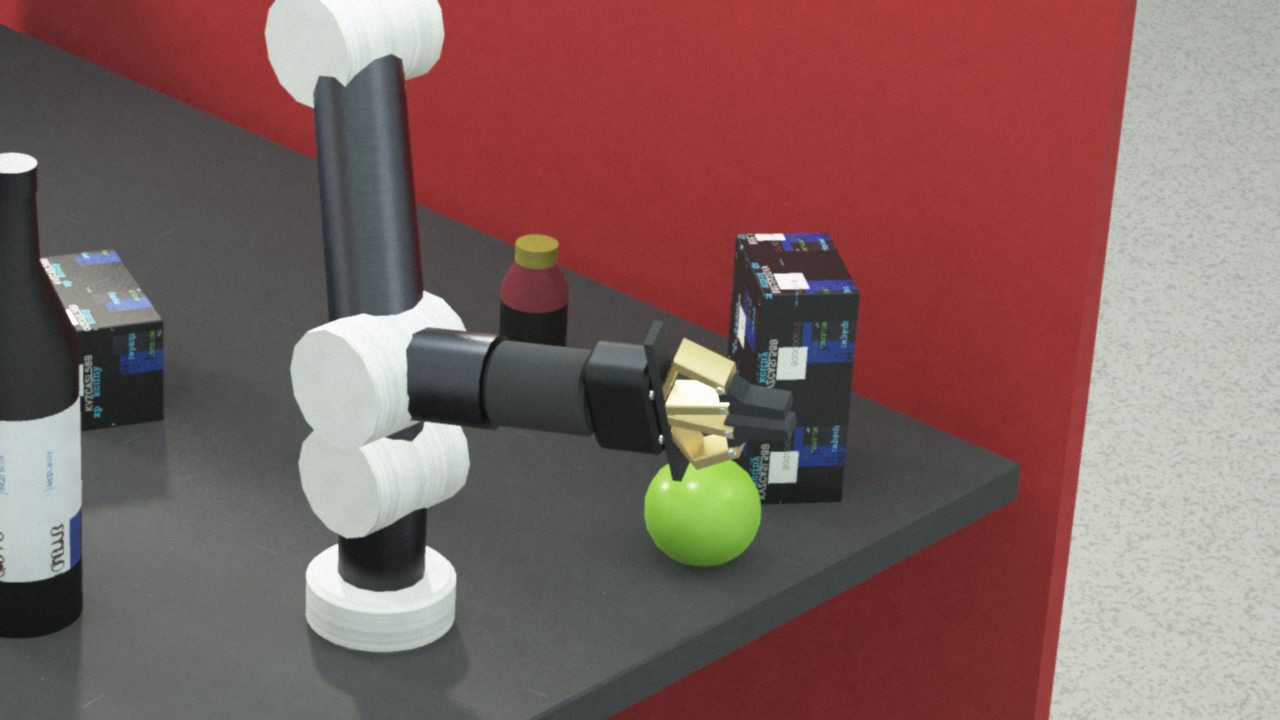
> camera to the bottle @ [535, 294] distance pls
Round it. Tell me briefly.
About 2.5 m.
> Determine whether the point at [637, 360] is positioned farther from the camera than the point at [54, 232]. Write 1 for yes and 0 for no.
0
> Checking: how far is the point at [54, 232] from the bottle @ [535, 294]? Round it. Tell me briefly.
I'd say 0.4 m.
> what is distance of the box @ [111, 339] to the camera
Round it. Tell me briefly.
2.4 m from the camera.
